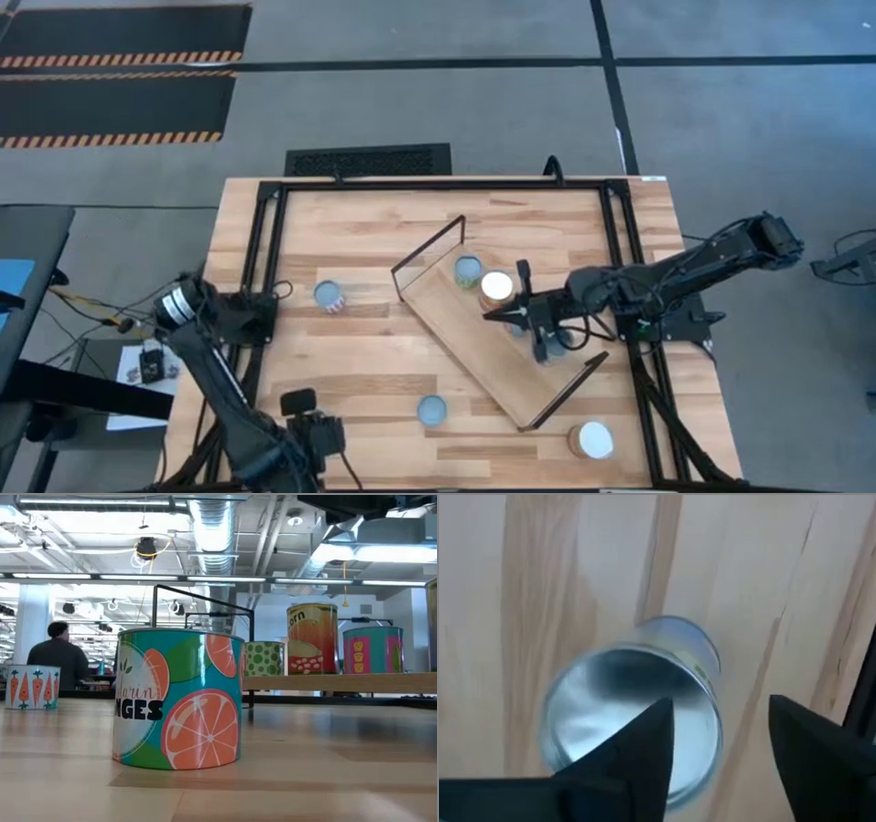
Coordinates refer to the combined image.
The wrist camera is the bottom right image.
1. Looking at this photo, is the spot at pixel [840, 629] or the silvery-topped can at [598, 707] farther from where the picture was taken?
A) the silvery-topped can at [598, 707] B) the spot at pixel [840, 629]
B)
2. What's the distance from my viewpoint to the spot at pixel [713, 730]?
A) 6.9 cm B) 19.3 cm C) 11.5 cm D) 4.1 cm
C)
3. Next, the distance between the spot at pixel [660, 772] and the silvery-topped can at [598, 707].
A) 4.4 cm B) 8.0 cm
A)
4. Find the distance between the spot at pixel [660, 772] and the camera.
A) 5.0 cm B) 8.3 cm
B)
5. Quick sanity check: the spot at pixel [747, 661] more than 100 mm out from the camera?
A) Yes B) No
A)
